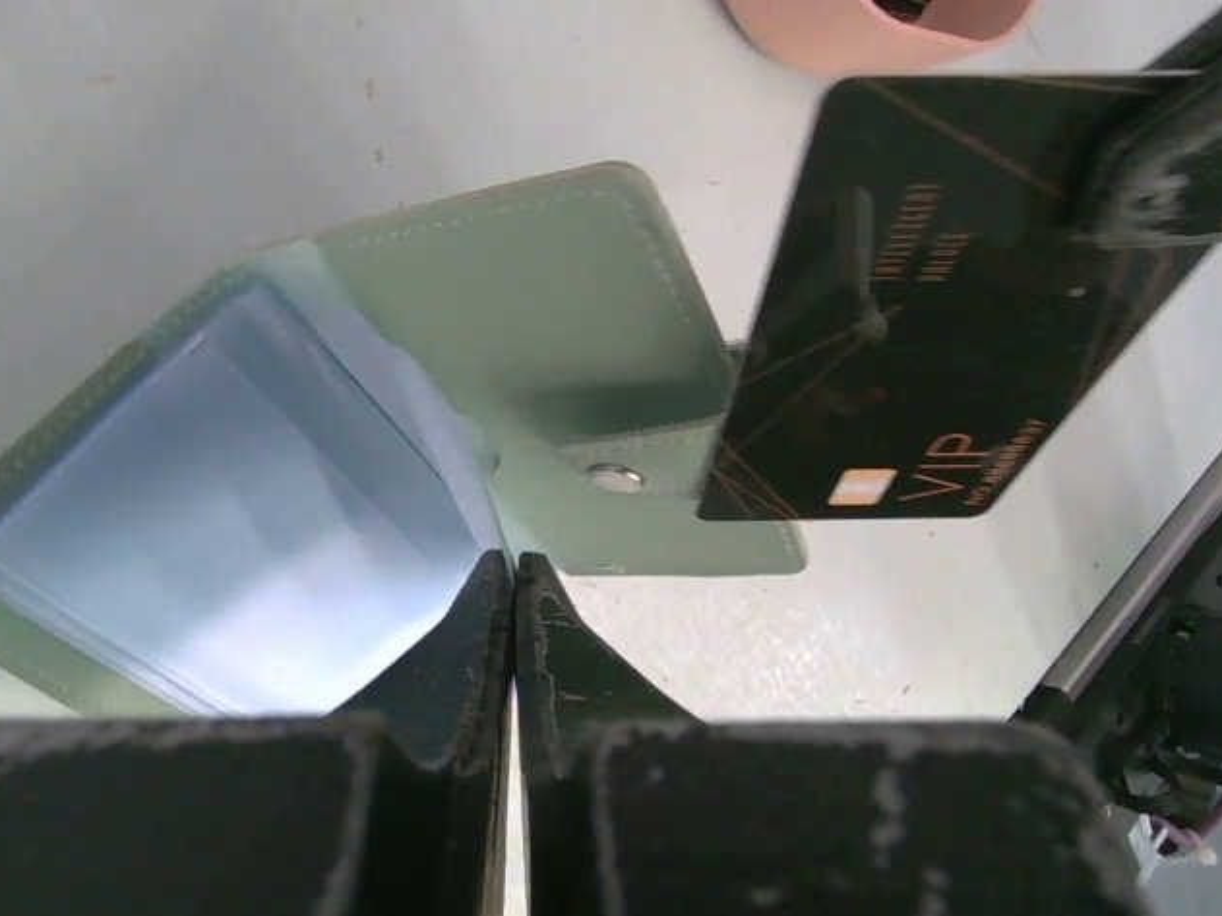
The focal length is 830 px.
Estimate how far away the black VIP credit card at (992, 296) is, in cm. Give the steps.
True size ≈ 5.2 cm
Endpoints: (762, 300), (1171, 294)
Size in the image = sqrt((1171 - 762)^2 + (300 - 294)^2) = 409 px
Distance = focal length * true size / size in the image = 830 * 5.2 / 409 = 10.6 cm
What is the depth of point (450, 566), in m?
0.20
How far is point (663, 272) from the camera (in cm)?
12.0
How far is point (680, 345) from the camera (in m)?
0.13
